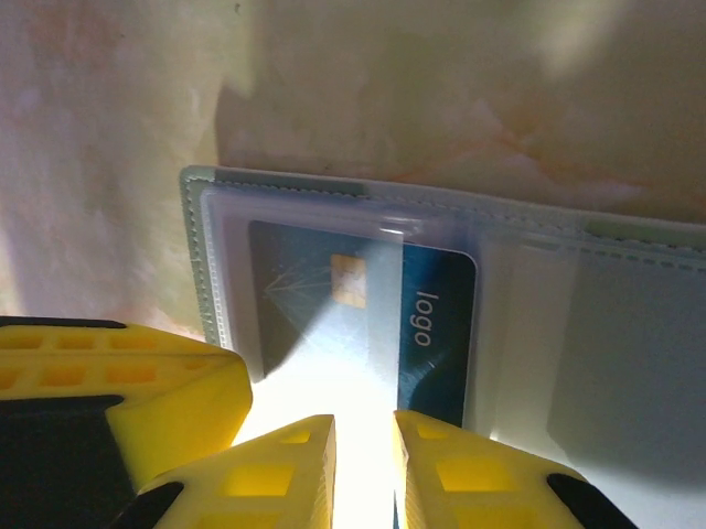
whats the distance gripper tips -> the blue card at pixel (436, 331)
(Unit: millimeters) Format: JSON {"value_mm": 29}
